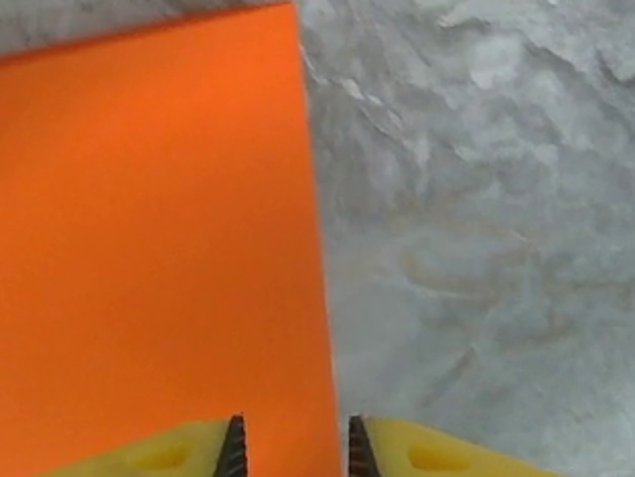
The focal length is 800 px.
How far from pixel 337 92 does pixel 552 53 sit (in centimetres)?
8.9

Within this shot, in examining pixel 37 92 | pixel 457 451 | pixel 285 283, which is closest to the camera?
pixel 457 451

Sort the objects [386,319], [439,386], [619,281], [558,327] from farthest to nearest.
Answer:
[619,281] > [558,327] > [439,386] > [386,319]

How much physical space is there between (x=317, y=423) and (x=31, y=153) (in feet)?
0.32

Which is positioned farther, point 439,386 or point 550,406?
point 550,406

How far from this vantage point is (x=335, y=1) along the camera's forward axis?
176mm

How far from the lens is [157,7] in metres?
0.15

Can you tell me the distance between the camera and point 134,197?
0.14 meters

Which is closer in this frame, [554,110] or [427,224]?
[427,224]

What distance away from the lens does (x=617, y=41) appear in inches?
10.33

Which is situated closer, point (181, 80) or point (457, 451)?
point (457, 451)

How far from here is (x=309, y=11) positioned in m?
0.17

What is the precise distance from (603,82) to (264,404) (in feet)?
0.53

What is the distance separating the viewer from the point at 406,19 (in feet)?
0.63

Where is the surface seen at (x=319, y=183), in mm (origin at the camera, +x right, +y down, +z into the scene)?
(0, -13, 187)

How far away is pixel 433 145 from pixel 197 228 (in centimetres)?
8.1

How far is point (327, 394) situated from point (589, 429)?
158 millimetres

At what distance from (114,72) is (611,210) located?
206 mm

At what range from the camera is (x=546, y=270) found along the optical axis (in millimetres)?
264

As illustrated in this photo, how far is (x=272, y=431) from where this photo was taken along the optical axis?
184 millimetres

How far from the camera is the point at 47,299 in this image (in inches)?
5.43

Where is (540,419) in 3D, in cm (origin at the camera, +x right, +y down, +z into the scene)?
(7.7, 6.1, 28.4)

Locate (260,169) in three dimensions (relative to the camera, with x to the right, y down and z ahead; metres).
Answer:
(-0.012, -0.014, 0.162)
